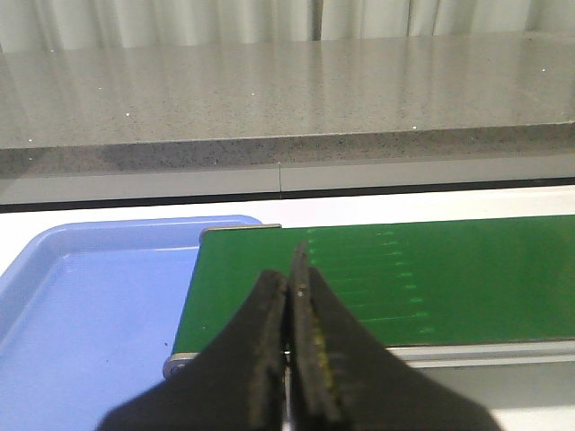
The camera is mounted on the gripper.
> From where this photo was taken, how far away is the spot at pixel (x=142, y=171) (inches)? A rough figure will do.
23
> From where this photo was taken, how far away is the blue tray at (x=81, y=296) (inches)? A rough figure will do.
18
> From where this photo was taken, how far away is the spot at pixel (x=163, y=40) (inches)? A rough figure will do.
42
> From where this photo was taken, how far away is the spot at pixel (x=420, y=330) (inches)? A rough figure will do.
12
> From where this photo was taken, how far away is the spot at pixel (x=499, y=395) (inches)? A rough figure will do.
13
